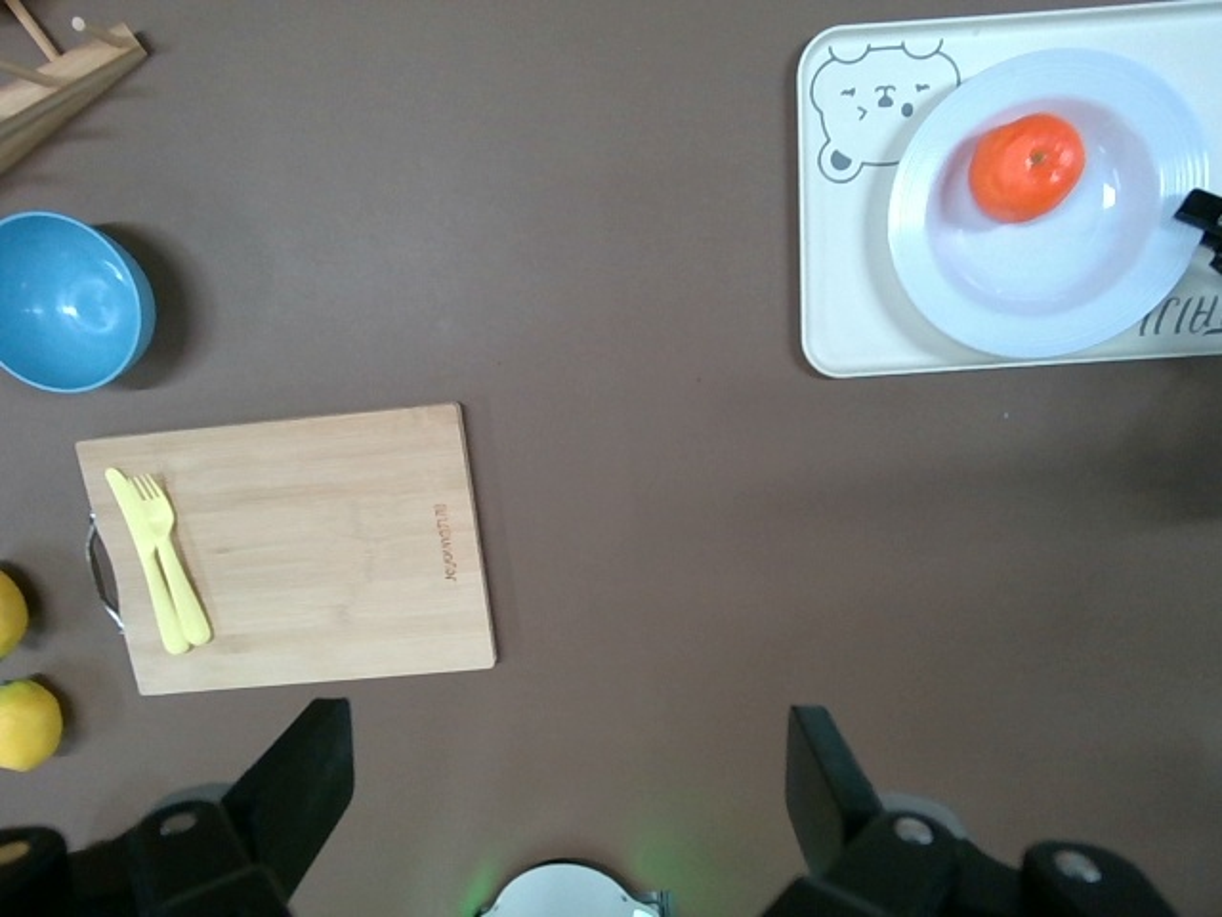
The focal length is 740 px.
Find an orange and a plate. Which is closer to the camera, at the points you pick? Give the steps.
Orange: at (1030, 165), depth ≈ 53.0 cm
Plate: at (1127, 287), depth ≈ 60.0 cm
Depths: 53.0 < 60.0
Closer to the camera: orange
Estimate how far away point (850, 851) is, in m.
0.104
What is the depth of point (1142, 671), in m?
0.670
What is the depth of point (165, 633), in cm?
64.9
